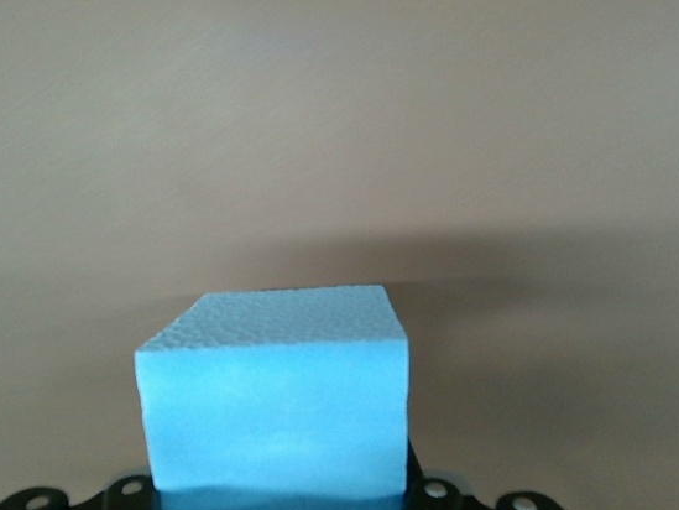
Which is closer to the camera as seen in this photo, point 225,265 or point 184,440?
point 184,440

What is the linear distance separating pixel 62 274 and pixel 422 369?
0.147 m

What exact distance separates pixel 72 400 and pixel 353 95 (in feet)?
0.544

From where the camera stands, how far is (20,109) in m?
0.178

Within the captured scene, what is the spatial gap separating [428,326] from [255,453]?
0.097 metres

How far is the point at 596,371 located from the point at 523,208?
0.071 meters

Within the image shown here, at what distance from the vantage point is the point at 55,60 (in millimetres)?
175

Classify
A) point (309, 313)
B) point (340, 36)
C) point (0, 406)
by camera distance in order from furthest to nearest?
point (0, 406) → point (340, 36) → point (309, 313)

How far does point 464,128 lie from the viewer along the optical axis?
0.175 metres

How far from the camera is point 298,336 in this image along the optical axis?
0.109 metres

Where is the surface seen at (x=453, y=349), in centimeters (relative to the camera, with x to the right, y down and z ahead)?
(4.4, 3.7, 18.6)

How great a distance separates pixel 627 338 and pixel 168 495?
6.70 inches

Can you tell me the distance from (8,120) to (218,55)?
0.084 m

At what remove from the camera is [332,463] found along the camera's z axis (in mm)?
107

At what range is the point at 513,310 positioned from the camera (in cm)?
18.3

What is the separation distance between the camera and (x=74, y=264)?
0.608ft

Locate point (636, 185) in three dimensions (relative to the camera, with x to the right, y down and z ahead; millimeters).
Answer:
(108, -25, 176)

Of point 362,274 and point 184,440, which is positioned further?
point 362,274

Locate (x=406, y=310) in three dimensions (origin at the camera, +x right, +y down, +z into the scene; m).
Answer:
(0.026, 0.021, 0.184)

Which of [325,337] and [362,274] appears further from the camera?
[362,274]

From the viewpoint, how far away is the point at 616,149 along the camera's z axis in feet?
0.571

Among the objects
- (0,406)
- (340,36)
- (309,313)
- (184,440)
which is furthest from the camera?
(0,406)

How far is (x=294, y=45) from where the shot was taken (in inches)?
6.79
